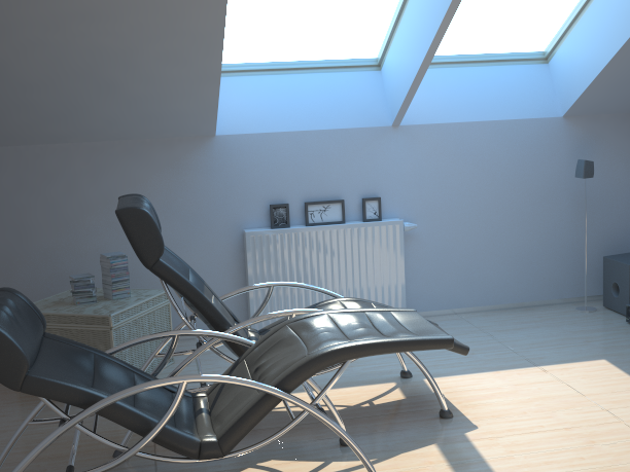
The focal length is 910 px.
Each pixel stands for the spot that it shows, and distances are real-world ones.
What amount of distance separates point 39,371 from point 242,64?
3787 mm

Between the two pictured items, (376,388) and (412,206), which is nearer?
(376,388)

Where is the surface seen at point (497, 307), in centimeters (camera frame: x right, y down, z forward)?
(146, 58, 727)

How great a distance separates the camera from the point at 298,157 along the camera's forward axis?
22.3 ft

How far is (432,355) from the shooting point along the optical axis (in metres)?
6.09

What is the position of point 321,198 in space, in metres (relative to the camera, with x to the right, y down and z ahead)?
(0.05, -0.28, 6.88)

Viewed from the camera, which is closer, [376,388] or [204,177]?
[376,388]

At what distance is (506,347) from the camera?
619cm

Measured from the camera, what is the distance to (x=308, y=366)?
12.3 feet

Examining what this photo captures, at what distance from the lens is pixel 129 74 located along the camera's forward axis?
5712 mm

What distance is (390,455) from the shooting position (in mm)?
4420

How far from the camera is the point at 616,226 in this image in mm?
7359

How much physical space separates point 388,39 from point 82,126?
2.29 meters

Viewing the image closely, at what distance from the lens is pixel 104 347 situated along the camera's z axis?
5539 millimetres

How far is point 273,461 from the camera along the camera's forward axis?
4424 millimetres

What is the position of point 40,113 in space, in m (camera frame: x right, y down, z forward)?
(-1.80, -0.80, 6.03)

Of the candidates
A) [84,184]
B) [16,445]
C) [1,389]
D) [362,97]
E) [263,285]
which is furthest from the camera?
[362,97]

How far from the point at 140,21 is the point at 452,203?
295 cm

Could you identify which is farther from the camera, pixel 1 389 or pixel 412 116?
pixel 412 116

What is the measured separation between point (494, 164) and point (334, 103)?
1.34 m

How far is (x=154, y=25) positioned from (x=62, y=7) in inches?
20.7

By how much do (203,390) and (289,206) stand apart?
2461mm

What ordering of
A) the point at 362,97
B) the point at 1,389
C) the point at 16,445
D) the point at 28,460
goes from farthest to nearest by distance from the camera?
the point at 362,97
the point at 1,389
the point at 16,445
the point at 28,460
